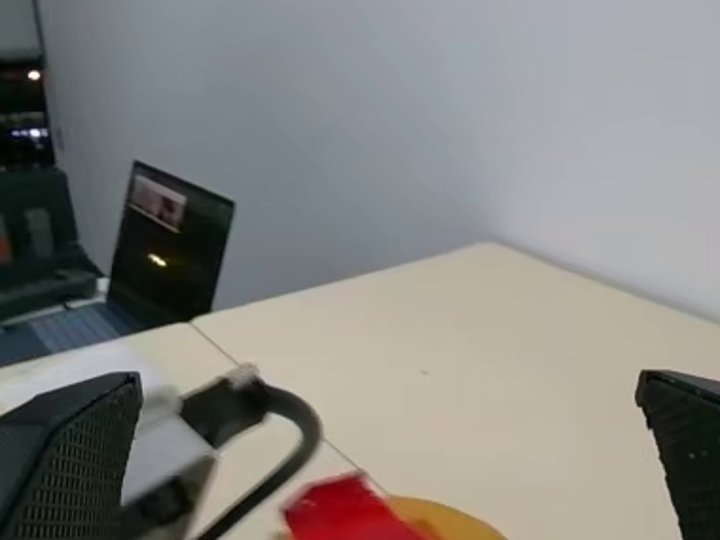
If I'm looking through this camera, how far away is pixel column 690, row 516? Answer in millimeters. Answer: 91
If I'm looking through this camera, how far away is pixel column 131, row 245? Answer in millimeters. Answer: 1069
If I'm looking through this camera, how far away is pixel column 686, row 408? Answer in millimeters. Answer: 92
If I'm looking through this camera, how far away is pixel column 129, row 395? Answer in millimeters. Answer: 95
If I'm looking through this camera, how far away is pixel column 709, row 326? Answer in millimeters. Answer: 699
